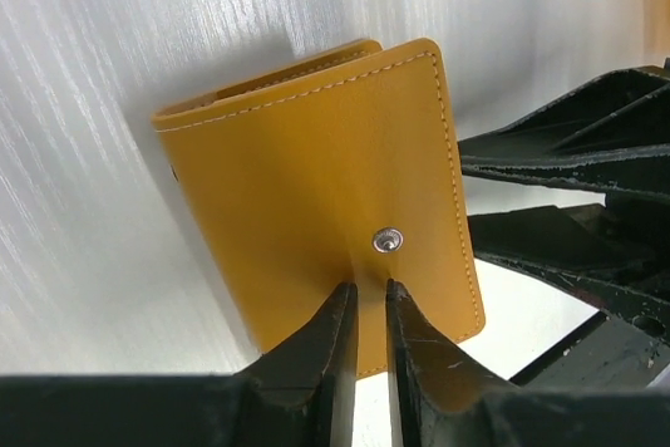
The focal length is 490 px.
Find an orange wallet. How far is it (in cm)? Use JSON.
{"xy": [324, 152], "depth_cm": 12.4}
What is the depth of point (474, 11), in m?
0.18
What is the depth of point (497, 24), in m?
0.19
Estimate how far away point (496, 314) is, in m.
0.26
